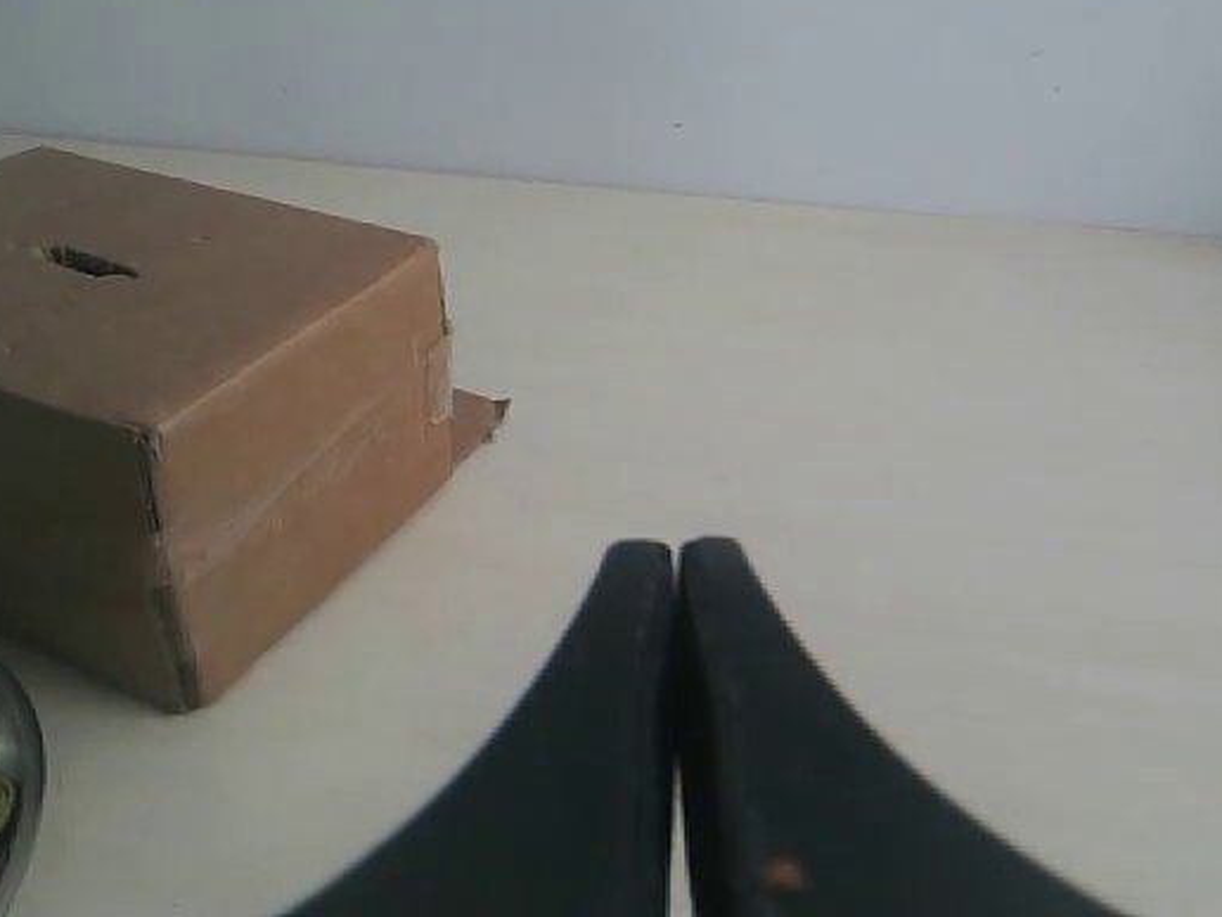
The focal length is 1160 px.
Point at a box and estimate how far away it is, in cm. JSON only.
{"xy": [171, 422], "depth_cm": 31.6}
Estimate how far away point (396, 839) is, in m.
0.07
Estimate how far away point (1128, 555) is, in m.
0.43
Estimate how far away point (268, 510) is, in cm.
36.3
